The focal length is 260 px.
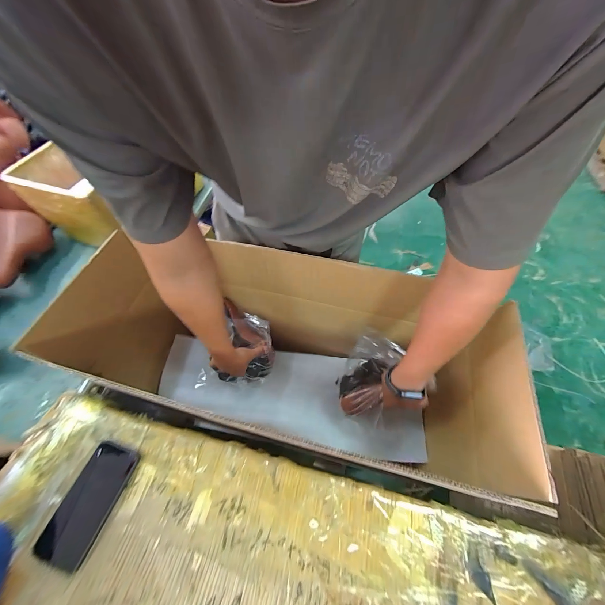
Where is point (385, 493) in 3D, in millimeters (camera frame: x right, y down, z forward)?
(137, 312, 421)

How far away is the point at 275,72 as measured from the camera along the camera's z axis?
0.183 meters

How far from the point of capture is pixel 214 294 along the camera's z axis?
0.441 meters

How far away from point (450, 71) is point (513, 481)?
0.497 metres

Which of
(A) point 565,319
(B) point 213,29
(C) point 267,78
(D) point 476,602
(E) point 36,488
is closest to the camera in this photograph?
(B) point 213,29

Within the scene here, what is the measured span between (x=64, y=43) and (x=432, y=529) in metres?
0.667

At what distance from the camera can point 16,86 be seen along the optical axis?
7.16 inches

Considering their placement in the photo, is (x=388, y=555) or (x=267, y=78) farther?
(x=388, y=555)

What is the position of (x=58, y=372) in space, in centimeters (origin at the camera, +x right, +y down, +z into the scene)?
(-59.5, 17.1, 62.7)

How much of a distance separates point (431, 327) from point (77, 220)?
2.915 ft

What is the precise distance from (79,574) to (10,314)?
0.691m

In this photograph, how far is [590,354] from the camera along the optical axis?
130.2cm

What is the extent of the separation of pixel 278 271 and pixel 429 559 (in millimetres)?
555

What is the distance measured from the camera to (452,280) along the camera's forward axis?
1.151 feet

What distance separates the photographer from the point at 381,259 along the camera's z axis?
5.638 feet

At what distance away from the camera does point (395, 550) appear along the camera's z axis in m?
0.384

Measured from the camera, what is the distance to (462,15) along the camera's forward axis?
6.33 inches

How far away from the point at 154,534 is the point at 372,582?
1.121ft

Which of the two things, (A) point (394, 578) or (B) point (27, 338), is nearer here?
(A) point (394, 578)

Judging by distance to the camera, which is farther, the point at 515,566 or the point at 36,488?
the point at 36,488

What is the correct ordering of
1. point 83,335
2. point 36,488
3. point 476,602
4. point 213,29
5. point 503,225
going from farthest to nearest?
1. point 83,335
2. point 36,488
3. point 476,602
4. point 503,225
5. point 213,29

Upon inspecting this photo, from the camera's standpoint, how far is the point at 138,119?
0.714 ft

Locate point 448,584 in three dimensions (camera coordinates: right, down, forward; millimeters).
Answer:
(207, 400, 364)
